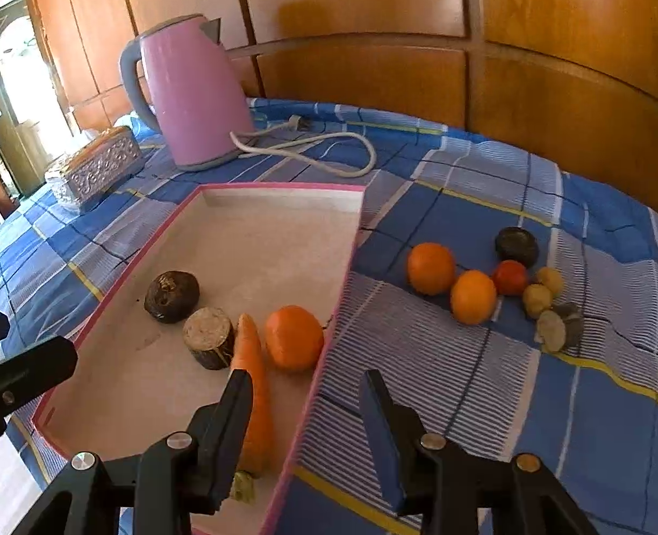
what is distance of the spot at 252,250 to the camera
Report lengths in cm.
29.7 centimeters
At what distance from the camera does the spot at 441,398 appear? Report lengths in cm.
18.5 centimeters
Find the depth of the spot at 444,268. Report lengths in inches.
9.1 inches
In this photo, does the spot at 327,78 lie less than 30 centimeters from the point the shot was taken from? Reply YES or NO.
NO
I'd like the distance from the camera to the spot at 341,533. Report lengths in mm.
130 millimeters
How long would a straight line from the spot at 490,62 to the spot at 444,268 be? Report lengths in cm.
33.5 centimeters
